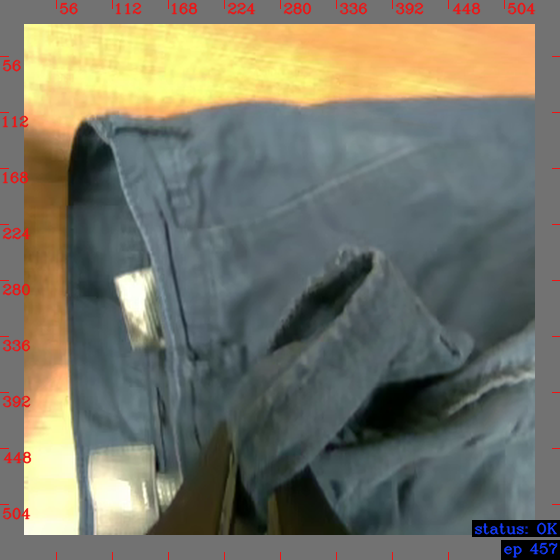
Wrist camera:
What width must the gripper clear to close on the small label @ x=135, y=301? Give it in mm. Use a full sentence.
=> From the image, the width of the small label @ x=135, y=301 is estimated at 18 mm.
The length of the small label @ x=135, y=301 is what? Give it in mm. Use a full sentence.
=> The span of the small label @ x=135, y=301 along its longest direction is 39 mm.
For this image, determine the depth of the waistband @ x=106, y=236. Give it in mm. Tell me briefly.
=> From the lens, the waistband @ x=106, y=236 is about 240 mm away.
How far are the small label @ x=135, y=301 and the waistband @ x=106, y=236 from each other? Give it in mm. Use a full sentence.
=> The 3D distance between the small label @ x=135, y=301 and the waistband @ x=106, y=236 comes to 38 mm.
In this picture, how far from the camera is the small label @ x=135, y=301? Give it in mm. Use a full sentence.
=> As far as I can tell, the small label @ x=135, y=301 is 236 mm from the camera.
